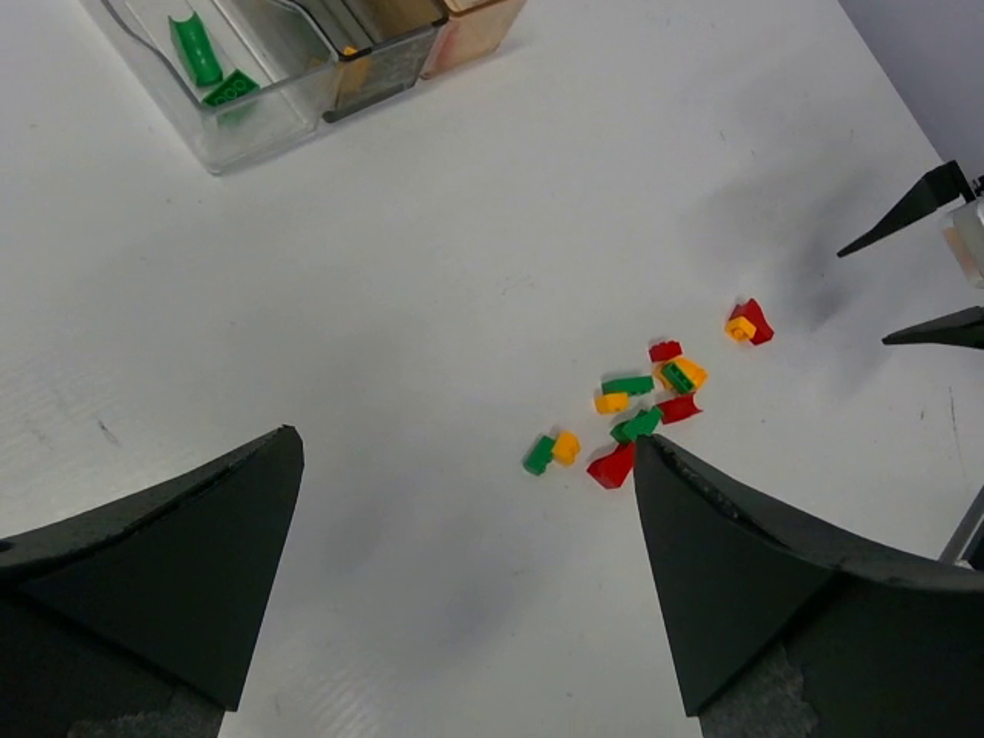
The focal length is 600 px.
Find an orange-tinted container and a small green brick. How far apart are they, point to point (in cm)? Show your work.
Orange-tinted container: pixel (477, 29), depth ≈ 39.2 cm
Small green brick: pixel (541, 454), depth ≈ 37.4 cm
Offset in the image plane ≈ 27.8 cm
Depth offset = 39.2 - 37.4 = 1.8 cm
Straight-line distance = √(offset in the image plane² + depth offset²) = √(27.8² + 1.8²) = 27.9 cm
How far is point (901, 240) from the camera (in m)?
0.591
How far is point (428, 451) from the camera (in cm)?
35.4
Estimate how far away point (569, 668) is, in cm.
35.6
